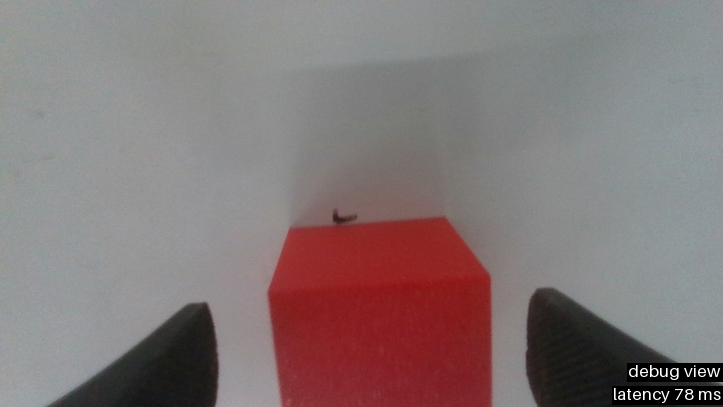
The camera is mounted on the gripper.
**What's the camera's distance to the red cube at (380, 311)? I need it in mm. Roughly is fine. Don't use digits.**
One hundred eleven millimetres

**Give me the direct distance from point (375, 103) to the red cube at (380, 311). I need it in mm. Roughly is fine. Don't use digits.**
Sixty-one millimetres

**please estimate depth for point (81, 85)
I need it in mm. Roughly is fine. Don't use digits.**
One hundred thirty-nine millimetres

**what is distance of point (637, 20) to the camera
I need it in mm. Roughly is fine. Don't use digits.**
One hundred forty millimetres

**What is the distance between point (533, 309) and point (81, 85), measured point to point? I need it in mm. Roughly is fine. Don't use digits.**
One hundred thirty millimetres

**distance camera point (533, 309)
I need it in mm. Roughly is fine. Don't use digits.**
One hundred fifteen millimetres

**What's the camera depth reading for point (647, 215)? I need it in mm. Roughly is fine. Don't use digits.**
One hundred fifty-four millimetres

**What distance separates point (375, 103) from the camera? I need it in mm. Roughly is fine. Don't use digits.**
One hundred forty-three millimetres

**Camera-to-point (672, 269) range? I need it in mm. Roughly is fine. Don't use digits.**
One hundred fifty-nine millimetres

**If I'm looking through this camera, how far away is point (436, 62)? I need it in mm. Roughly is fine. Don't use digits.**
One hundred forty-one millimetres

